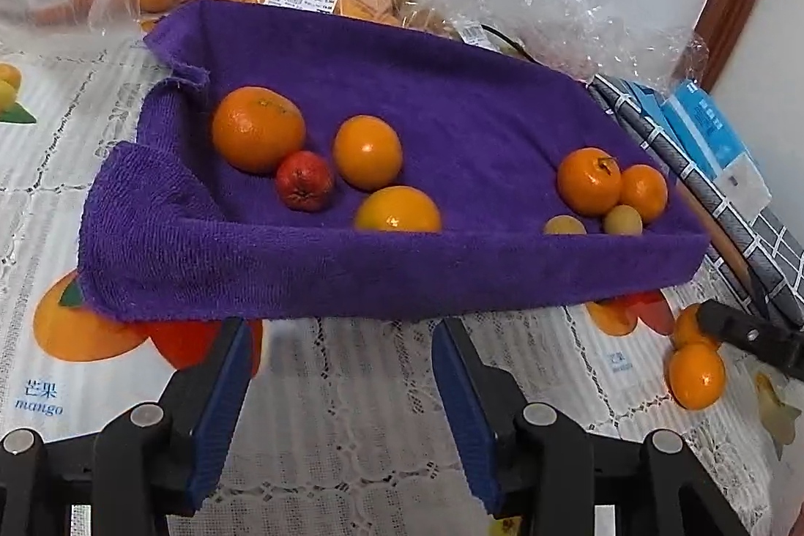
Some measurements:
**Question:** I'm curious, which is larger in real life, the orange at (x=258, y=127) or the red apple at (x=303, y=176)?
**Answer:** the orange

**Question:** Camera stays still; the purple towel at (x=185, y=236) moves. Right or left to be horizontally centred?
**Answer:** right

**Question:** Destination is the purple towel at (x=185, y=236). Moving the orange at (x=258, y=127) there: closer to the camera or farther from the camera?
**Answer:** closer

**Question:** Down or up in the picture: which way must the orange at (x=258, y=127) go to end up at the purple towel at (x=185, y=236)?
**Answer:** down

